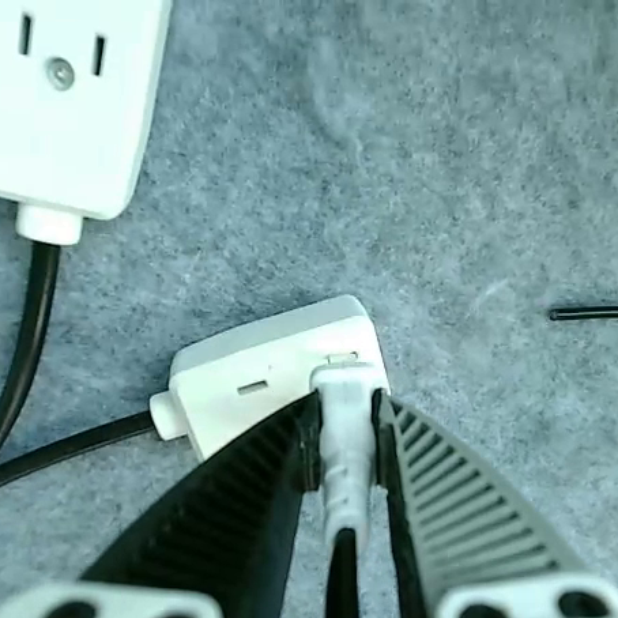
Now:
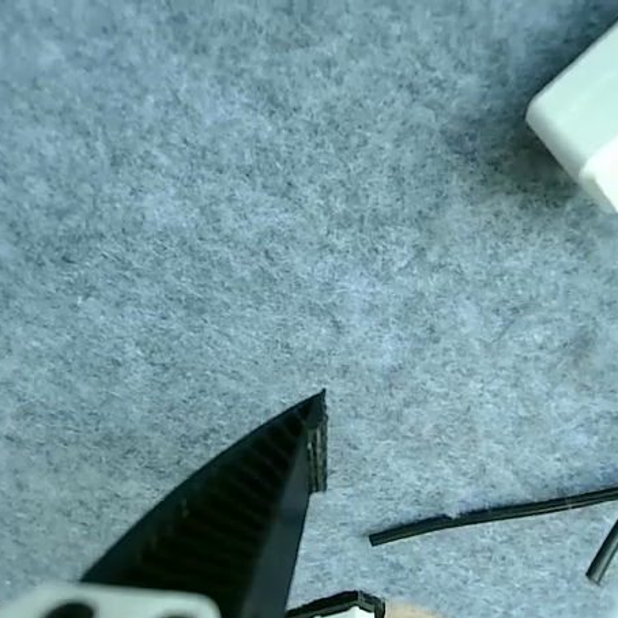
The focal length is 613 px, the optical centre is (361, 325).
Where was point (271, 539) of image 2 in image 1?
on the gripper
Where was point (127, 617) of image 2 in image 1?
on the gripper
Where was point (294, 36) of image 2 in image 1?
out of view
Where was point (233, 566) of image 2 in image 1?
on the gripper
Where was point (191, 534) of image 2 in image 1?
on the gripper
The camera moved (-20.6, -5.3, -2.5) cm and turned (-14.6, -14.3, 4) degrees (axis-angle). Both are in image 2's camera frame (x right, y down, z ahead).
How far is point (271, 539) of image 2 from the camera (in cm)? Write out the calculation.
In image 1: it moves with the camera, so can't triangulate
Depth ≈ 9.3 cm
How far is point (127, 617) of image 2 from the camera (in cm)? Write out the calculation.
In image 1: it moves with the camera, so can't triangulate
Depth ≈ 7.2 cm
